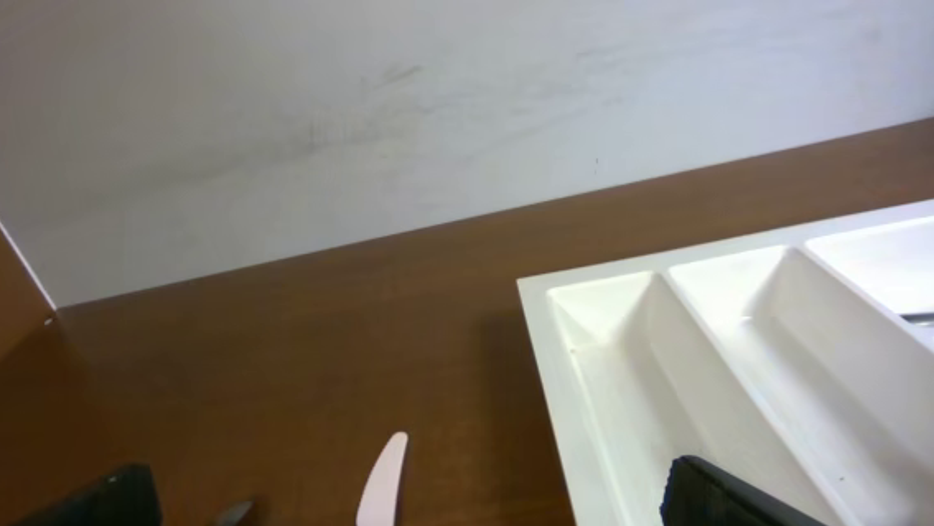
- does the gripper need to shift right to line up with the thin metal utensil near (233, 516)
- No.
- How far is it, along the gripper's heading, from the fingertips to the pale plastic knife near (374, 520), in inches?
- Around 5.4 inches.
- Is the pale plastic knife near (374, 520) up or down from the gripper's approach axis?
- Down.
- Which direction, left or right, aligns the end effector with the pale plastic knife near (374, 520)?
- Left.
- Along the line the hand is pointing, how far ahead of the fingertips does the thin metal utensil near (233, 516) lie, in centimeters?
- Around 15.1 centimeters.
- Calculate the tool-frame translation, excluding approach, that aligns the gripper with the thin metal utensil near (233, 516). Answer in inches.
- Left 4.2 inches / down 7.0 inches.
